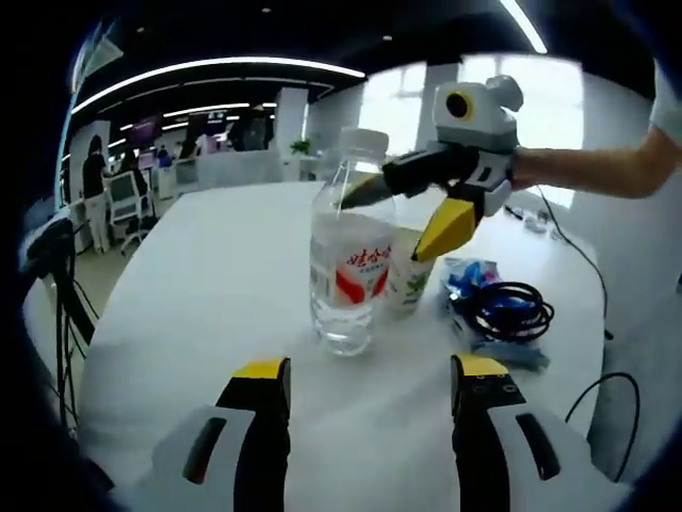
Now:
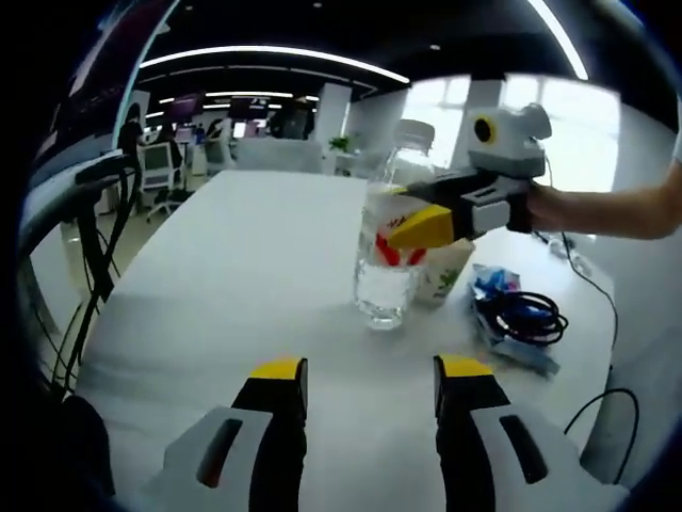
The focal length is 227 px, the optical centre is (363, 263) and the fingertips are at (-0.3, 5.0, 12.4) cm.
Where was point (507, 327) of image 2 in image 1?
[488, 325]
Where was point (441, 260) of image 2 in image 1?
[406, 267]
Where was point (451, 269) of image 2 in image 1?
[418, 274]
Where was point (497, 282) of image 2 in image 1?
[472, 276]
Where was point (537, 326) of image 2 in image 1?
[521, 320]
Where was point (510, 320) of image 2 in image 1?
[491, 317]
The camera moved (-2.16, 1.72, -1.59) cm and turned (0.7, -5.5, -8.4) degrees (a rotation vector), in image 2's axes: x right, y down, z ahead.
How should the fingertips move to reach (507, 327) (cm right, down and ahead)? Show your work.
Same point in image 1: (488, 325)
Lens distortion: significant, but it mostly cancels in the depth
Without the rotation = (488, 325) rotated by (-0.7, 5.5, 8.4) degrees = (507, 352)
Shift in y = 352 - 327 = 25 px
Pixels from centre = 352 - 263 = 89 px
Depth = (focal length × move down - pixels from centre × move ahead) / shift = (227 × 1.72 - 89 × (-1.59)) / 25 = (390.44 - (-141.51)) / 25 = 531.95 / 25 = 21.3 cm
Right of the camera ≈ 16.4 cm
Down from the camera ≈ 7.2 cm
From the fingertips = (right, down, depth) - fingertips = (16.4, 7.2, 21.3) - (-0.3, 5.0, 12.4) = (16.7, 2.2, 8.9) cm
If I closed now, would that point be between the fingertips? no
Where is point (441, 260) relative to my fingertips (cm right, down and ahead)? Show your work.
Same point in image 1: (406, 267)
Lens distortion: small
Without the rotation = (406, 267) rotated by (-0.7, 5.5, 8.4) degrees = (428, 278)
Shift in y = 278 - 260 = 18 px
Pixels from centre = 278 - 263 = 15 px
Depth = (focal length × move down - pixels from centre × move ahead) / shift = (227 × 1.72 - 15 × (-1.59)) / 18 = (390.44 - (-23.85)) / 18 = 414.29 / 18 = 23.0 cm
Right of the camera ≈ 8.3 cm
Down from the camera ≈ -0.3 cm
From the fingertips = (right, down, depth) - fingertips = (8.3, -0.3, 23.0) - (-0.3, 5.0, 12.4) = (8.6, -5.3, 10.6) cm
If I closed now, would that point be between the fingertips? no
